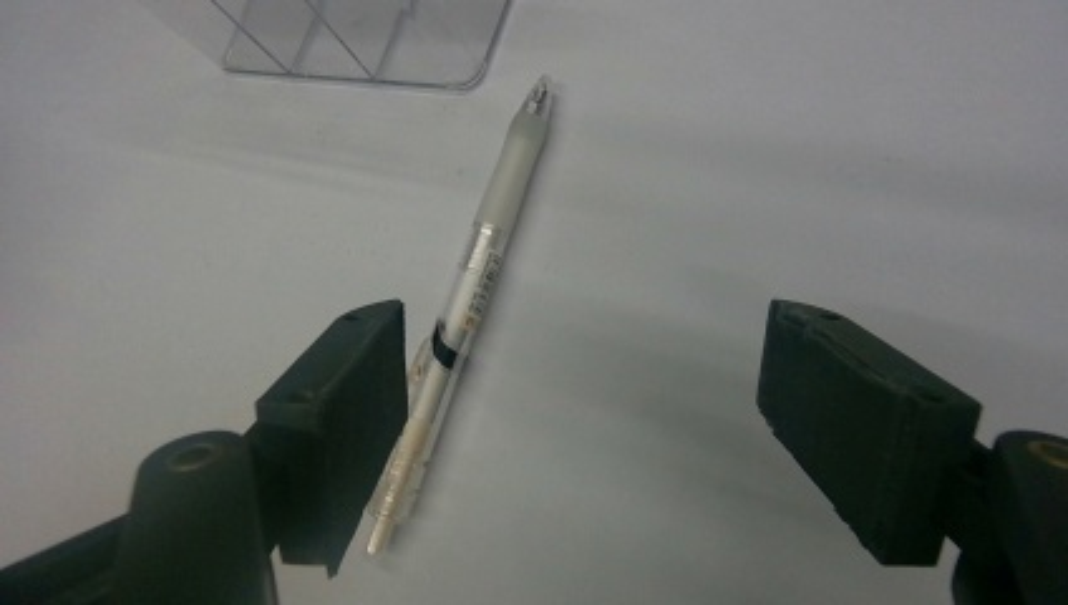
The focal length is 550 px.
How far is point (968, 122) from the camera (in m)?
0.138
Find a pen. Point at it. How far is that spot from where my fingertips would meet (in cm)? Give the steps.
Where the fingertips would meet: at (576, 333), depth: about 11.2 cm
Pen: at (434, 369), depth: about 15.2 cm
Ahead = object depth - fingertip depth = 15.2 - 11.2 = 4.0 cm
Right of the fingertips: about -3.6 cm
Down from the fingertips: about 1.2 cm
Distance = sqrt(ahead^2 + right^2 + down^2) = sqrt(4.0^2 + (-3.6)^2 + 1.2^2) = 5.5 cm
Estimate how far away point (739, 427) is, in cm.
13.4
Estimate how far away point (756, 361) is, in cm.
13.7
